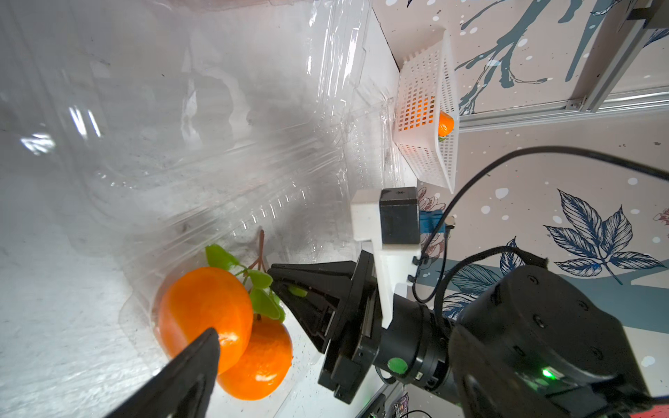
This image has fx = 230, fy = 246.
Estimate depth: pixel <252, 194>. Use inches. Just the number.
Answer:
8.9
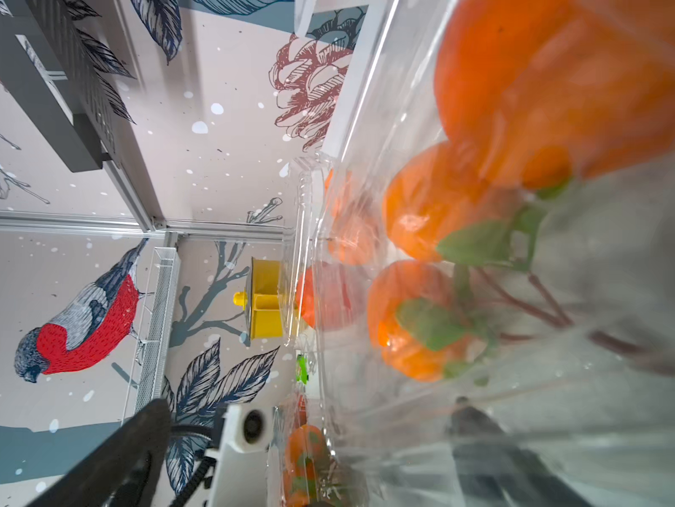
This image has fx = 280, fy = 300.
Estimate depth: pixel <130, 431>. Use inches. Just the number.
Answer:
2.8
